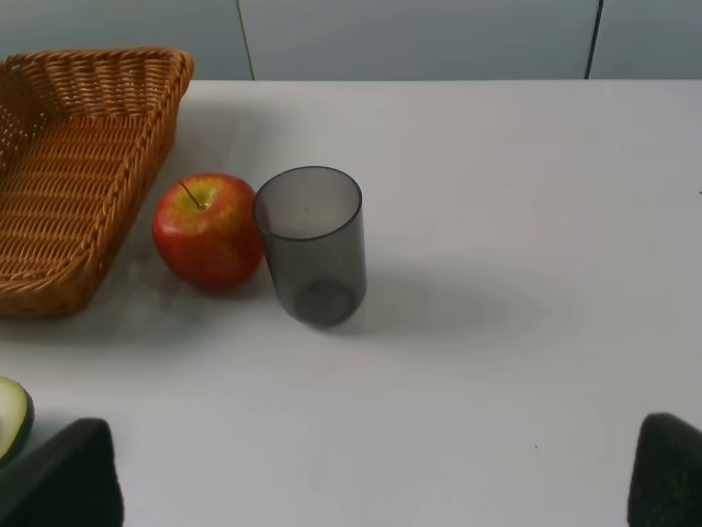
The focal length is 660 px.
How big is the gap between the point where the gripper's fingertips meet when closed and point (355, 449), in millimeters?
286

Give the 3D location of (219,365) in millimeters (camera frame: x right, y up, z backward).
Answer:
(-86, -65, -444)

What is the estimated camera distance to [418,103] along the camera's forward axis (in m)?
0.629

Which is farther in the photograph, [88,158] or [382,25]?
[382,25]

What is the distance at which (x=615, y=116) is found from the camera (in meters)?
0.592

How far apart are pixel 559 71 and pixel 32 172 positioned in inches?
22.48

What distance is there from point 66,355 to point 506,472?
0.986 ft

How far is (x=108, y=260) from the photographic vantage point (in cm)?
49.9

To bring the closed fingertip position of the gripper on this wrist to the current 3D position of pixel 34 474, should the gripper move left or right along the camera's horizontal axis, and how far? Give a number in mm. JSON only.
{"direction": "left", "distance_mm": 49}

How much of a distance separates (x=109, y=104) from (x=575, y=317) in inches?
18.04

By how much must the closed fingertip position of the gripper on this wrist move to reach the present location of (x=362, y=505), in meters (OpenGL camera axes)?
(0.003, -0.102, -0.252)

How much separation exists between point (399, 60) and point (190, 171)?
327mm

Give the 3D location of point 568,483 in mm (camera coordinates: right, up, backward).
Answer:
(123, -120, -371)

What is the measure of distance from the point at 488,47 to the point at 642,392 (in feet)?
1.588

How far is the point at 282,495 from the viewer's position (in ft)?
1.244

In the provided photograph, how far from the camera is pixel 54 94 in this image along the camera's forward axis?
627 millimetres

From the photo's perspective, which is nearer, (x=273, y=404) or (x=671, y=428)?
(x=671, y=428)

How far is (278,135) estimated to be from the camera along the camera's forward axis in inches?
24.12

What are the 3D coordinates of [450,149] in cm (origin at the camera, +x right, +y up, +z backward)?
(8.9, 10.3, -58.0)

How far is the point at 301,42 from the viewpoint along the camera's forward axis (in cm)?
78.6

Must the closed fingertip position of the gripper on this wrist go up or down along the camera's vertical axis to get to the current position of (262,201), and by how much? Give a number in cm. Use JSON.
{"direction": "up", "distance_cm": 7.2}

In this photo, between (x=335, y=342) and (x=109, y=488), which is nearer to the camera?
(x=109, y=488)

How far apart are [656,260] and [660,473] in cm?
40.8

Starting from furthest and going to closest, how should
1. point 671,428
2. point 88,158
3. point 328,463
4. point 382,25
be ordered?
point 382,25, point 88,158, point 328,463, point 671,428

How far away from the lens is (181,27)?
0.795 metres

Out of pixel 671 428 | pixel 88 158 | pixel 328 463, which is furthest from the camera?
pixel 88 158

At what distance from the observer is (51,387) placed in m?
0.442
